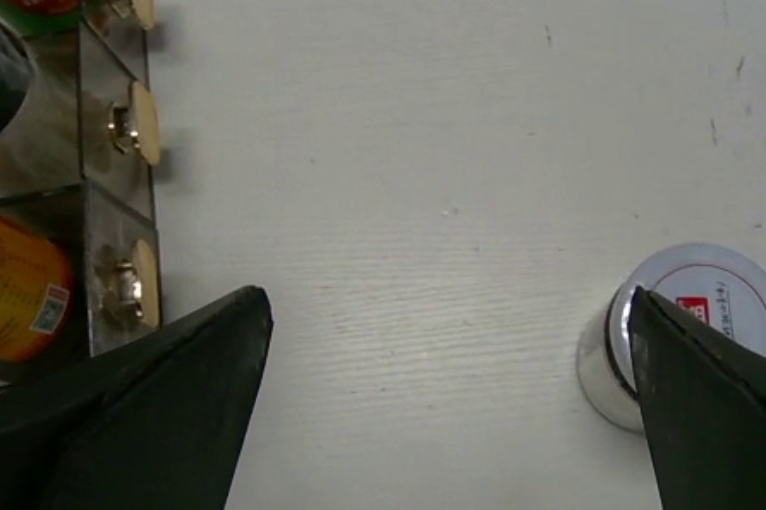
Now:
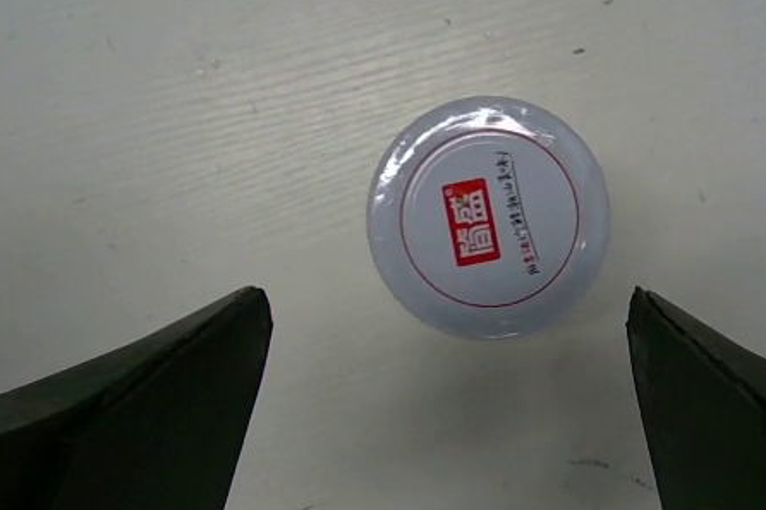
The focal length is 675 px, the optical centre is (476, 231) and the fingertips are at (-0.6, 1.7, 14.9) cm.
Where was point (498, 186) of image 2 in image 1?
[716, 305]
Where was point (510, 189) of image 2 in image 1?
[724, 310]
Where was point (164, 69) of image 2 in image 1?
[417, 205]
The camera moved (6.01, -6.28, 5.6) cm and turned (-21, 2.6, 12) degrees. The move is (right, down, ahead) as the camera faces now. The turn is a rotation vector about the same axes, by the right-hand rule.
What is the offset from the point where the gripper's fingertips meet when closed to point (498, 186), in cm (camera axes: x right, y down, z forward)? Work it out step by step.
In image 1: (716, 305)
Lens distortion: small
With the camera's turn undone = (716, 305) rotated by (21, -2.6, -12) degrees = (675, 5)
Disparity in y = 5 - 186 = -181 px
Pixels from centre = 5 - 231 = -226 px
Depth = (focal length × move down - pixels from centre × move ahead) / disparity = (675 × (-6.28) - (-226) × 5.6) / (-181) = (-4239 - (-1265.6)) / (-181) = -2973.4 / (-181) = 16.4 cm
Right of the camera = (x - centre x) × depth / focal length = (498 - 476) × 16.4 / 675 = 0.5 cm
Down from the camera = (y - centre y) × depth / focal length = (186 - 231) × 16.4 / 675 = -1.1 cm
From the fingertips = (right, down, depth) - fingertips = (0.5, -1.1, 16.4) - (-0.6, 1.7, 14.9) = (1.1, -2.8, 1.5) cm
If I closed now, would that point be between the fingertips? no
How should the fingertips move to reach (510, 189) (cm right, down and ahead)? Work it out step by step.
In image 1: (724, 310)
Lens distortion: small
With the camera's turn undone = (724, 310) rotated by (21, -2.6, -12) degrees = (683, 9)
Disparity in y = 9 - 189 = -180 px
Pixels from centre = 9 - 231 = -222 px
Depth = (focal length × move down - pixels from centre × move ahead) / disparity = (675 × (-6.28) - (-222) × 5.6) / (-180) = (-4239 - (-1243.2)) / (-180) = -2995.8 / (-180) = 16.6 cm
Right of the camera = (x - centre x) × depth / focal length = (510 - 476) × 16.6 / 675 = 0.8 cm
Down from the camera = (y - centre y) × depth / focal length = (189 - 231) × 16.6 / 675 = -1.0 cm
From the fingertips = (right, down, depth) - fingertips = (0.8, -1.0, 16.6) - (-0.6, 1.7, 14.9) = (1.4, -2.7, 1.7) cm
If I closed now, would that point be between the fingertips? no
